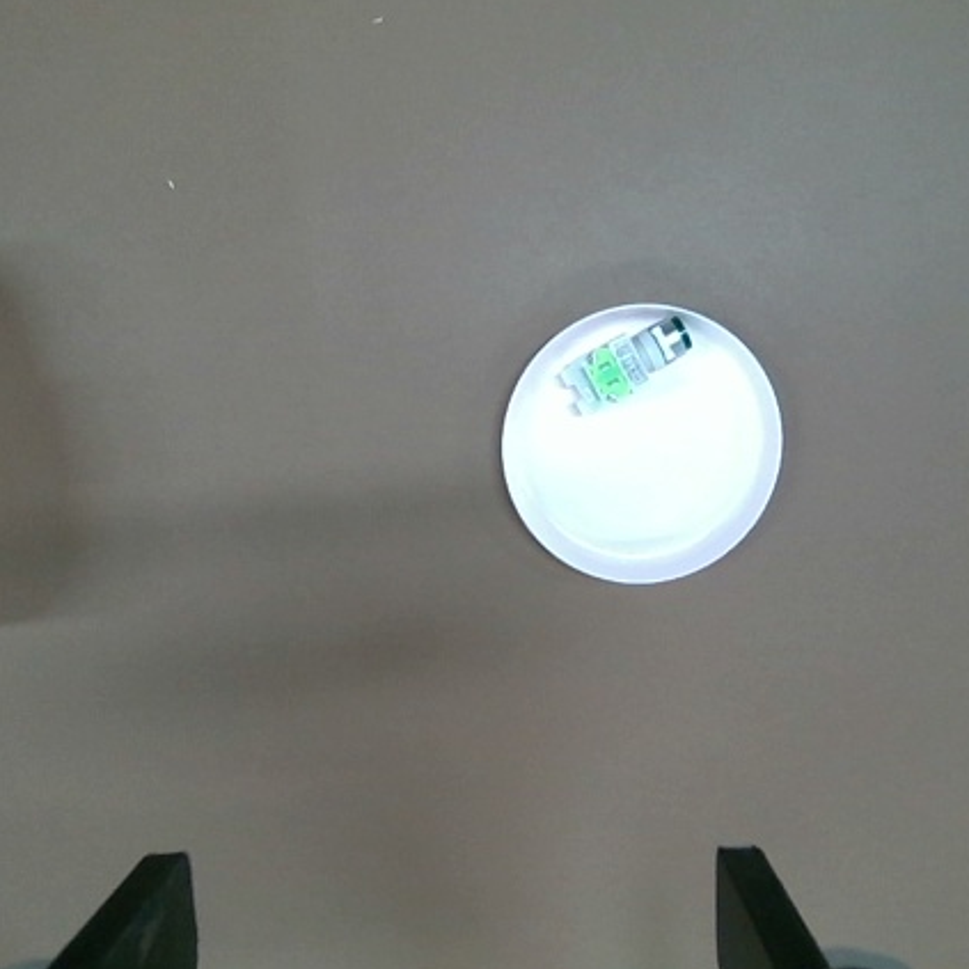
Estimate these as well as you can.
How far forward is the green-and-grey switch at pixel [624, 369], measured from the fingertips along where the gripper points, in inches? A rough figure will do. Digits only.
16
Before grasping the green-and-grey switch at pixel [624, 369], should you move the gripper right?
Yes.
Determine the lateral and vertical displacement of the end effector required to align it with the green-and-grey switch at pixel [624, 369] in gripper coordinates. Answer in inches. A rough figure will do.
3 to the right; 5 up
